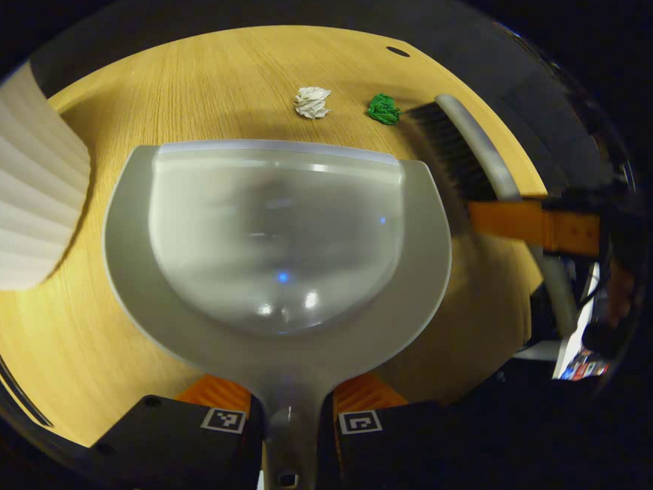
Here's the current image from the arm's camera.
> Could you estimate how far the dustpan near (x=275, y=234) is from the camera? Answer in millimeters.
About 134 mm
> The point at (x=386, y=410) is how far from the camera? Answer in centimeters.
About 6.5 cm
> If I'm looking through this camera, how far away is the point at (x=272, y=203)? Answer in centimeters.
About 13.6 cm
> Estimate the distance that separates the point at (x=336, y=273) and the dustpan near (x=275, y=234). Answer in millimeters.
About 44 mm
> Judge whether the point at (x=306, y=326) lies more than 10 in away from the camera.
No
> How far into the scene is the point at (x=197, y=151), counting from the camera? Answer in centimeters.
About 12.0 cm
